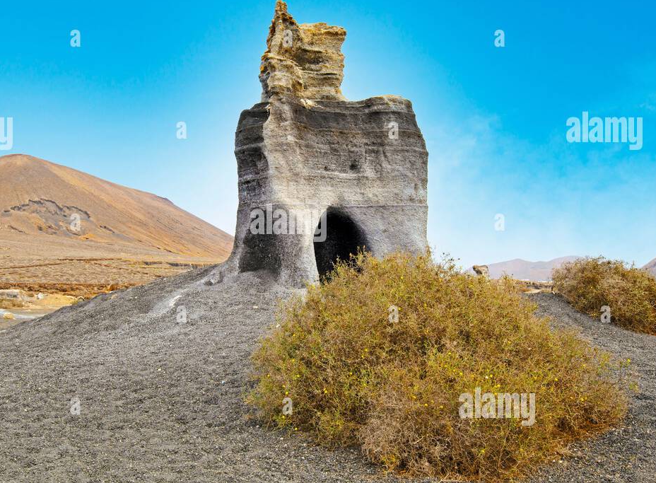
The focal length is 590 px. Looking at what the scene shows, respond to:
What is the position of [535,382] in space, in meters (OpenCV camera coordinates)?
(2.06, 1.41, 6.00)

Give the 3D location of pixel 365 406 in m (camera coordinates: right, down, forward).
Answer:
(0.39, 1.72, 6.11)

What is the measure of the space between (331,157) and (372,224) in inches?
76.8

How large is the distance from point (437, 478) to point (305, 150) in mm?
10021

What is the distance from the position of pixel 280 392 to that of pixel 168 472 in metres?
1.56

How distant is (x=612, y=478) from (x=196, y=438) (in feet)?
13.9

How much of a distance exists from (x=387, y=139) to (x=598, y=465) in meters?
10.3

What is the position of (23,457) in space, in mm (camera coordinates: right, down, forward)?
(-3290, 2339, 6120)

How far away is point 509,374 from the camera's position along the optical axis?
19.5 ft

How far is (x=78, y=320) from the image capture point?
13.7 meters

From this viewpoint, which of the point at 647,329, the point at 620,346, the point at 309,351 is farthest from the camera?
the point at 647,329

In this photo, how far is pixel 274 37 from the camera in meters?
15.0

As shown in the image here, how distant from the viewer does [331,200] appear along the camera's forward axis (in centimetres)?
1447

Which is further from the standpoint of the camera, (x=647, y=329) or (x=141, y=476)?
(x=647, y=329)

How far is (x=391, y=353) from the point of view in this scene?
6412 mm

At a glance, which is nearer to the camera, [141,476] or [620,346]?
[141,476]

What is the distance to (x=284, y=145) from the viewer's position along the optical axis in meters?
13.8

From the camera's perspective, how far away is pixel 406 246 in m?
14.7

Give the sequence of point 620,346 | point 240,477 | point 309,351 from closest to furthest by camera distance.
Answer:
1. point 240,477
2. point 309,351
3. point 620,346

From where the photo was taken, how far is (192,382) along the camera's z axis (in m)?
8.38

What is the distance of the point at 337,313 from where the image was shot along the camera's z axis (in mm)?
7040

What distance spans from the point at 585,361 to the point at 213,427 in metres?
4.62

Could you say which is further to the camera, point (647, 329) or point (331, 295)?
point (647, 329)
